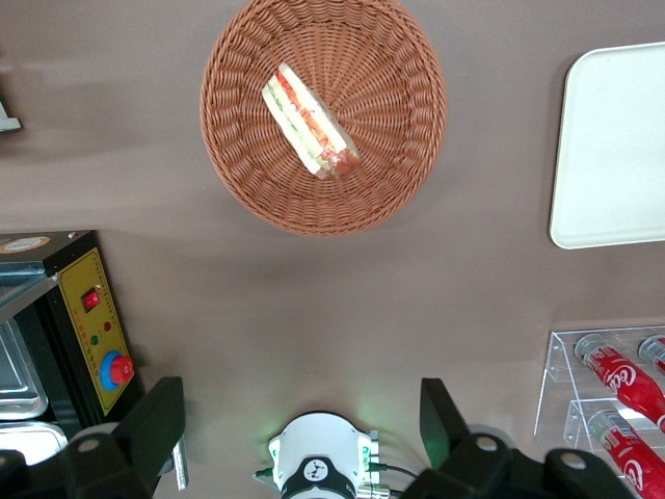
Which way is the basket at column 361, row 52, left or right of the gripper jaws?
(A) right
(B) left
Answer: (A)
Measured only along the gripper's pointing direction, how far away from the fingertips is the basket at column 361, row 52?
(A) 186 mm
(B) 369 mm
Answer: (B)
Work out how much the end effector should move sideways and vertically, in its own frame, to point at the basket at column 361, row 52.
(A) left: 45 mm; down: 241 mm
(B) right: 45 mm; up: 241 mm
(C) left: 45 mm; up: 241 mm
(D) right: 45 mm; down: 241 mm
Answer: (B)
